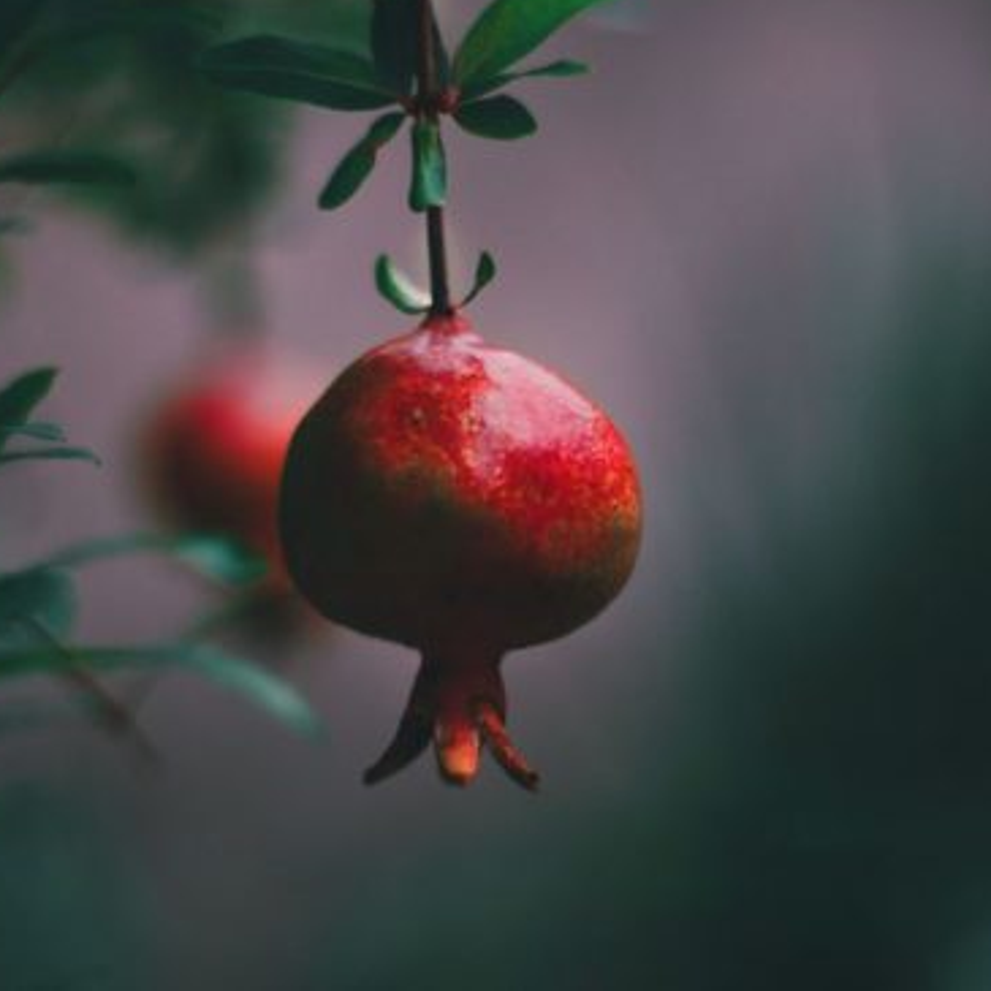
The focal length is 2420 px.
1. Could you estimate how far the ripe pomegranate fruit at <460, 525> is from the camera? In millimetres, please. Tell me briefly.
About 420 mm.
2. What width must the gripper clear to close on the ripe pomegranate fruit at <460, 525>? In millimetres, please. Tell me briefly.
82 mm wide.
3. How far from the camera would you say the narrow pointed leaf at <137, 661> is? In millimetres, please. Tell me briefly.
Roughly 484 mm.
